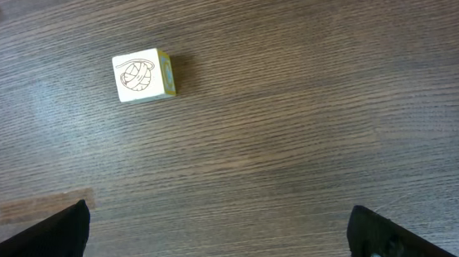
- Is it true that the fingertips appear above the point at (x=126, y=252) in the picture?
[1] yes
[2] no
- 1
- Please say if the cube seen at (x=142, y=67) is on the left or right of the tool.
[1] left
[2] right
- 1
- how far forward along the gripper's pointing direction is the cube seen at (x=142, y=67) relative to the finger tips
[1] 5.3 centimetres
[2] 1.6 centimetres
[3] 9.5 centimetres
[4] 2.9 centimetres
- 3
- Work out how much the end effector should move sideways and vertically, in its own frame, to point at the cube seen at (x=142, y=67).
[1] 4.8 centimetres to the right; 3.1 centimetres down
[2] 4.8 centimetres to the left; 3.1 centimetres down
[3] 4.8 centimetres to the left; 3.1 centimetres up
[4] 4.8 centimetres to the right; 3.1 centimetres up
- 3
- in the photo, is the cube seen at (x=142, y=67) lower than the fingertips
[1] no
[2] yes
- 1
